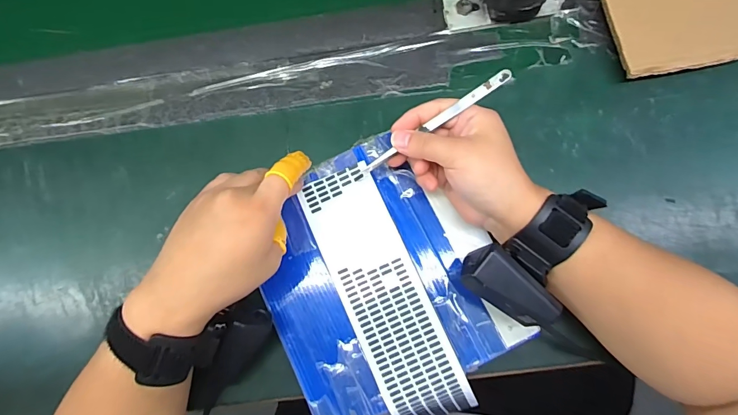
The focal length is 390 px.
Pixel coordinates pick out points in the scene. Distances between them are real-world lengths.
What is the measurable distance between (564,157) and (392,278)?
0.596 ft

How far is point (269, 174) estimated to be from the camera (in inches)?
10.68

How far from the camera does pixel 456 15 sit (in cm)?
36.8

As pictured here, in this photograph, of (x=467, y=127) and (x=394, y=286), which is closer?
(x=467, y=127)

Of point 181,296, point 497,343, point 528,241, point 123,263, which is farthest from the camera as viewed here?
point 123,263

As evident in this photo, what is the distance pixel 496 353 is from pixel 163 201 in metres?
0.32

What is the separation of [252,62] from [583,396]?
20.60 inches

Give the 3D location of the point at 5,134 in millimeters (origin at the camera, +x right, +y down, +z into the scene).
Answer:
(-354, -71, 390)

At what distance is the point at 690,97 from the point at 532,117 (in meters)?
0.14

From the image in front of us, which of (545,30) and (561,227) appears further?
(545,30)

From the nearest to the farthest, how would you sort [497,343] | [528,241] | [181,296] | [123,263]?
[181,296]
[528,241]
[497,343]
[123,263]

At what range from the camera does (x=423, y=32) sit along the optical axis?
0.37 meters

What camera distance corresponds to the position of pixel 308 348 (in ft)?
1.04

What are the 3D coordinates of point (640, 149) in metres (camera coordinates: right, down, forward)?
(0.232, -0.050, 0.335)

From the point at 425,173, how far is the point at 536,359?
17.5 centimetres

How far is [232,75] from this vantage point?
0.38 m

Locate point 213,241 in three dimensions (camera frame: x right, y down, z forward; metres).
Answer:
(-0.099, 0.022, 0.251)

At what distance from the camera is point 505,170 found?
27.2 cm

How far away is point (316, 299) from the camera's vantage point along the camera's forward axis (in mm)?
326

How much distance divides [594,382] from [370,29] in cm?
47.2

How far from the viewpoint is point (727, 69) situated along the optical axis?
0.34 m

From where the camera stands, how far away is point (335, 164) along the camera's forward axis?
0.34 m

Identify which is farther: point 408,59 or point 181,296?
point 408,59
